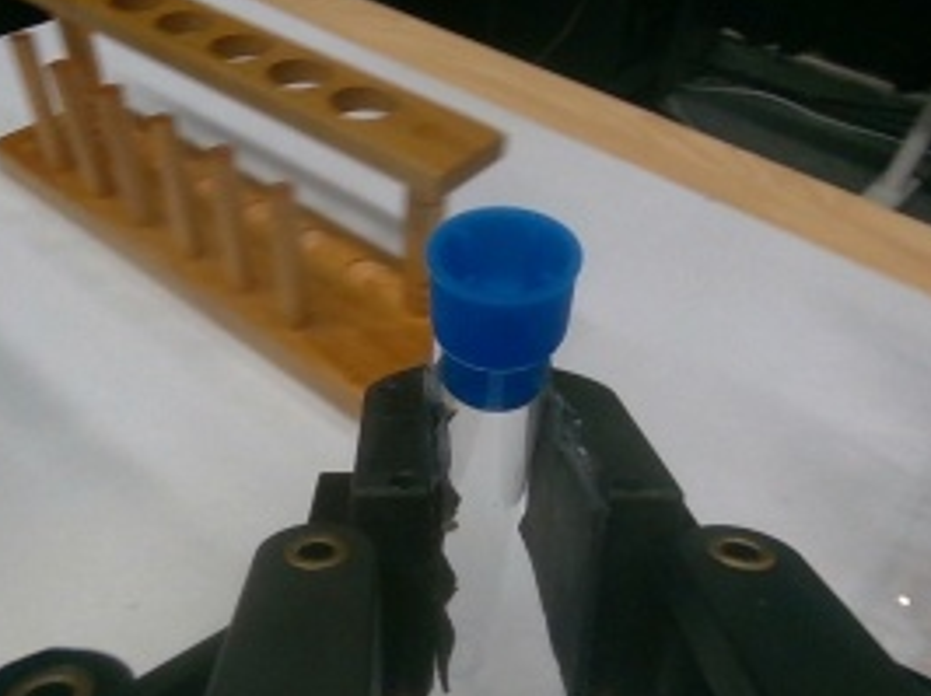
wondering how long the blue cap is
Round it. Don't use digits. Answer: Two centimetres.
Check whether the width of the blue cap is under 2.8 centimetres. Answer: Yes.
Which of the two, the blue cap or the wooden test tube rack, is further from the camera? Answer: The wooden test tube rack.
